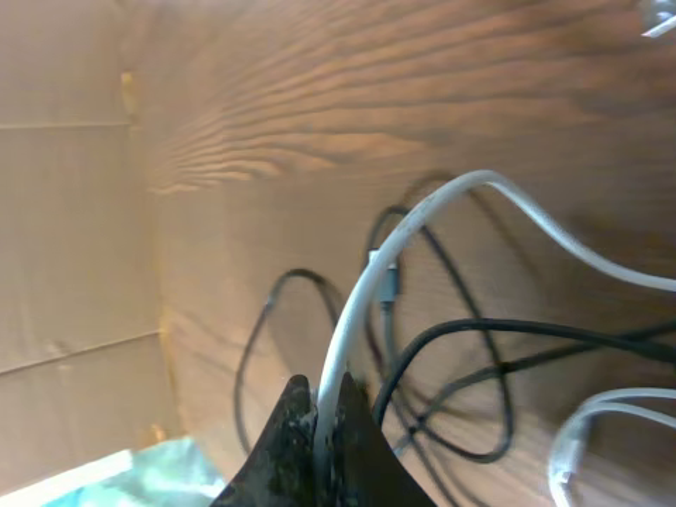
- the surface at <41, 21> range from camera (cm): 69.1
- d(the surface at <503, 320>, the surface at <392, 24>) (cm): 16.9
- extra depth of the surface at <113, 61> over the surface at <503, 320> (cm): 52.5
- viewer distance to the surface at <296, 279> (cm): 39.3
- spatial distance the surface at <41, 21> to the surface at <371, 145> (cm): 70.7
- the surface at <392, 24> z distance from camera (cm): 25.4
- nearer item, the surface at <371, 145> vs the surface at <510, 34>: surface at <510, 34>
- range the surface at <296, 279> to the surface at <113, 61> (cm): 61.2
